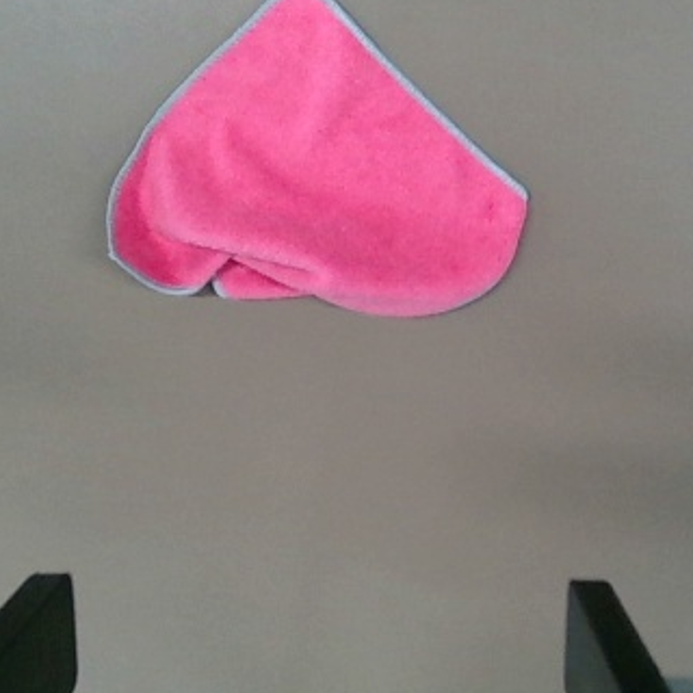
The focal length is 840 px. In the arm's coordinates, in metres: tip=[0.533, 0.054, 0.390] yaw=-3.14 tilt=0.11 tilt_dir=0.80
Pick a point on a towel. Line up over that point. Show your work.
Towel: pixel (295, 174)
Where the gripper would land: (407, 269)
Error right in the picture ~ -0.070 m
Error up in the picture ~ 0.060 m
Picture right, in the arm's axes = (cos(yaw), sin(yaw)) = (cos(-3.14), sin(-3.14)) = (-1.000, -0.002)
Picture up, in the arm's axes = (-sin(yaw), cos(yaw)) = (0.002, -1.000)
Move = error right * picture right + error up * picture up = -0.070 * (-1.000, -0.002) + 0.060 * (0.002, -1.000) = (0.070, -0.060) m
Target = tip + move = (0.533, 0.054) + (0.070, -0.060) = (0.603, -0.006) m
Distance to move = sqrt(0.070**2 + (-0.060)**2) = 0.092 m
Lined up to begin with (within 0.02 m)? 0.092 >= 0.02, so no
